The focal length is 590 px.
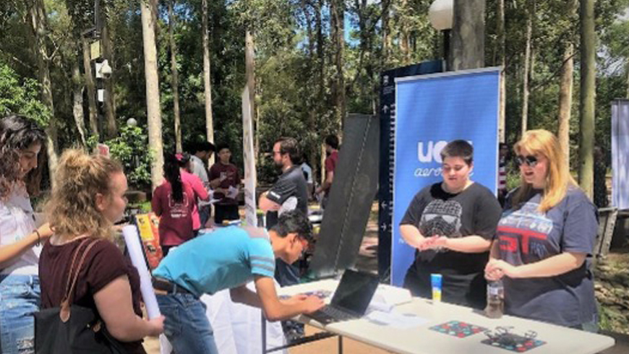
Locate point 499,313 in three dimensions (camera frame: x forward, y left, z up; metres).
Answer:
(2.78, -0.87, -0.64)

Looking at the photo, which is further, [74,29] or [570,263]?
[74,29]

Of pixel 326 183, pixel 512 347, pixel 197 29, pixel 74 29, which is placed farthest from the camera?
pixel 197 29

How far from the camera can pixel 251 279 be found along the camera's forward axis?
2684 millimetres

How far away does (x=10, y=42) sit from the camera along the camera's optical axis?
23.0m

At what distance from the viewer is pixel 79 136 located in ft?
71.6

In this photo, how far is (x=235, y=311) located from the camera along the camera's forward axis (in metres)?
3.70

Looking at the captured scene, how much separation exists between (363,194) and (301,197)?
127 cm

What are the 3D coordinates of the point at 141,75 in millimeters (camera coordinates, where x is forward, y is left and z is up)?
(25493, 7576, 4443)

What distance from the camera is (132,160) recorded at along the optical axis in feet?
50.6

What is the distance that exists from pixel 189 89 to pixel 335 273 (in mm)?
17882

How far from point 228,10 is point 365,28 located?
5961 mm

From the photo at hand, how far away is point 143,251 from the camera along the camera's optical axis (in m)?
2.19

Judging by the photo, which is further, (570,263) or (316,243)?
(316,243)

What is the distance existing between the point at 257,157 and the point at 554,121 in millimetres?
18499

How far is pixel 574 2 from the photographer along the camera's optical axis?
69.7 ft

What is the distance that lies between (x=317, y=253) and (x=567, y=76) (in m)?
15.1

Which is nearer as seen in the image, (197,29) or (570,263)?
(570,263)

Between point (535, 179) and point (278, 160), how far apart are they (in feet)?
10.2

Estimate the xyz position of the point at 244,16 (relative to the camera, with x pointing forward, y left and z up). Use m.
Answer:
(19.76, 2.38, 5.43)

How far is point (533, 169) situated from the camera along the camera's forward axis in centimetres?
281

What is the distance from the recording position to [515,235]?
9.17ft

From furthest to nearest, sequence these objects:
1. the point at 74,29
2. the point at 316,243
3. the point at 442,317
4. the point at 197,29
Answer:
the point at 197,29, the point at 74,29, the point at 316,243, the point at 442,317
